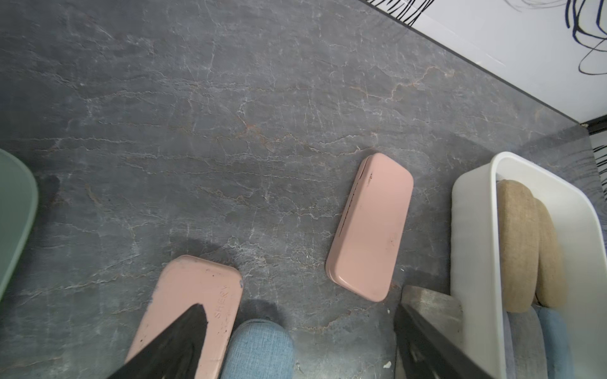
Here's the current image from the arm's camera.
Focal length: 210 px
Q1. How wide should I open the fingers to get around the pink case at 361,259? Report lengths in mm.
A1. Something like 75 millimetres.

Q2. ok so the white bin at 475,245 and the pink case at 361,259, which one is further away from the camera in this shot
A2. the white bin

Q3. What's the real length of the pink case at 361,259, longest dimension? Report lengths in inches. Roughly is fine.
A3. 6 inches.

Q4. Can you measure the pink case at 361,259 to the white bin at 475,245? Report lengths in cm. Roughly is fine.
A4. Roughly 16 centimetres in a straight line.

